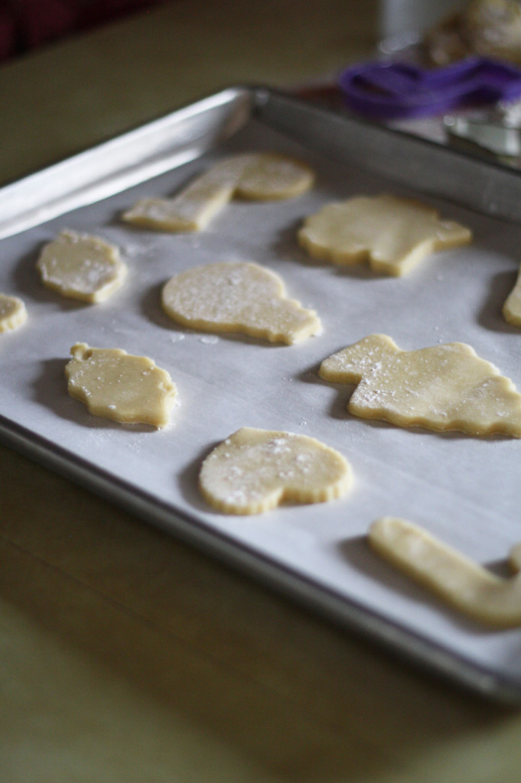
What distance is the cut out cookie dough shape at (223, 190) from the camera at?
26.5 inches
What is the length of the cut out cookie dough shape at (223, 190) at its widest or tallest, whichever is longer?
3.7 inches
